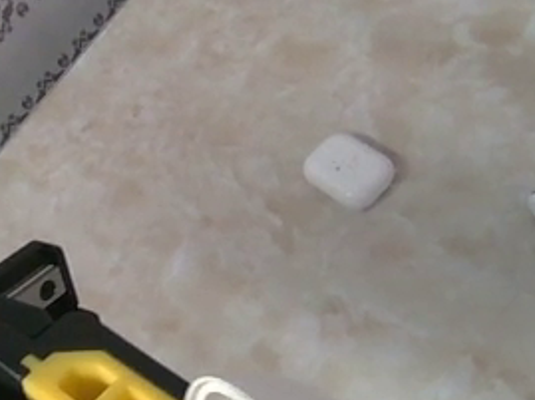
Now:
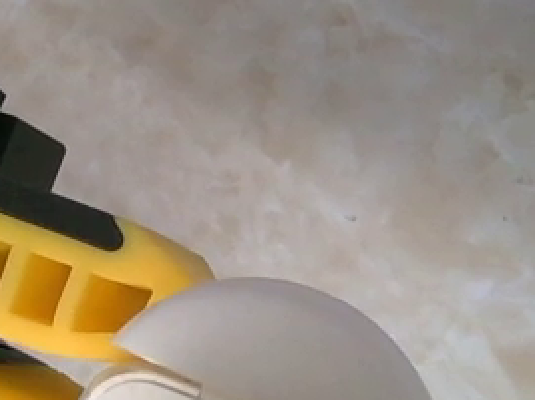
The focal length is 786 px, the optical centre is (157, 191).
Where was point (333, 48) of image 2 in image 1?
[327, 333]
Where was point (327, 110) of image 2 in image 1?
[324, 386]
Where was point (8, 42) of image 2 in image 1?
hidden
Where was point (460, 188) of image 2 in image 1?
out of view
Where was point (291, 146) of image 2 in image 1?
out of view
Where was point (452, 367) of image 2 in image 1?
out of view
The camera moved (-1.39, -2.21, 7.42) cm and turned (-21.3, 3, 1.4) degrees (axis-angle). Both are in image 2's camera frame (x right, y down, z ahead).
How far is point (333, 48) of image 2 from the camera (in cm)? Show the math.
Same point in image 1: (327, 333)
Lens distortion: small
Without the rotation = (327, 333) rotated by (21.3, -3, -1.4) degrees = (284, 34)
Shift in x = 284 − 333 = -49 px
Pixels from centre = 284 − 157 = 127 px
Depth = (focal length × move right − pixels from centre × move ahead) / shift = (786 × (-1.39) − 127 × 7.42) / (-49) = (-1092.54 − 942.34) / (-49) = -2034.88 / (-49) = 41.5 cm
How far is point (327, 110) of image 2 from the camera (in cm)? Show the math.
Same point in image 1: (324, 386)
Lens distortion: small
Without the rotation = (324, 386) rotated by (21.3, -3, -1.4) degrees = (279, 85)
Shift in x = 279 − 327 = -48 px
Pixels from centre = 279 − 157 = 122 px
Depth = (focal length × move right − pixels from centre × move ahead) / shift = (786 × (-1.39) − 122 × 7.42) / (-48) = (-1092.54 − 905.24) / (-48) = -1997.78 / (-48) = 41.6 cm
